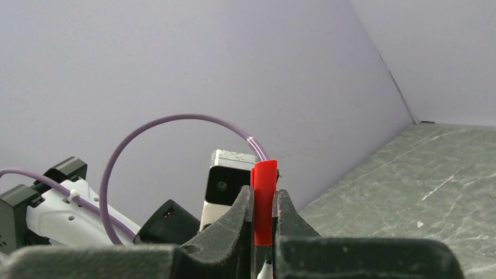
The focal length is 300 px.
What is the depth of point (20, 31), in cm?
60.1
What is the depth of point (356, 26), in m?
0.783
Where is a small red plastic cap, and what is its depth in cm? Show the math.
Location: (263, 171)
Endpoints: (261, 245), (264, 161)
Size in pixels = √((264 − 261)² + (245 − 161)²) = 84 px
True size ≈ 4.0 cm
Distance from the camera = focal length × true size / size in pixels = 300 × 4.0 / 84 = 14.3 cm
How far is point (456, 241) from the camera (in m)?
0.436
